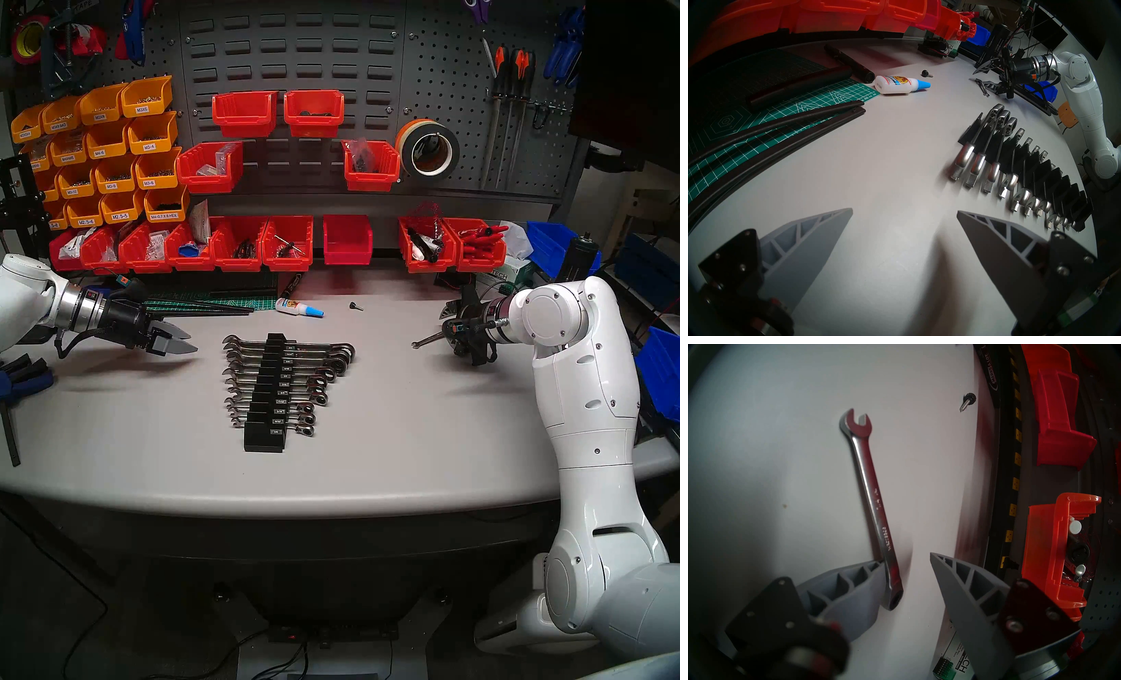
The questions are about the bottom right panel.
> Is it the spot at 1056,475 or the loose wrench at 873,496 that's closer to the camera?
the loose wrench at 873,496
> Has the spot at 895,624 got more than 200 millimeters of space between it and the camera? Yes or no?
no
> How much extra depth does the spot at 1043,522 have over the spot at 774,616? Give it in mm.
about 96 millimeters
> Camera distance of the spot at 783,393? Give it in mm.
about 53 millimeters
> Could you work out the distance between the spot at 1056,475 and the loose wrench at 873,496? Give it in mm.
about 327 millimeters
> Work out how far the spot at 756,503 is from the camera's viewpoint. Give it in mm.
about 53 millimeters
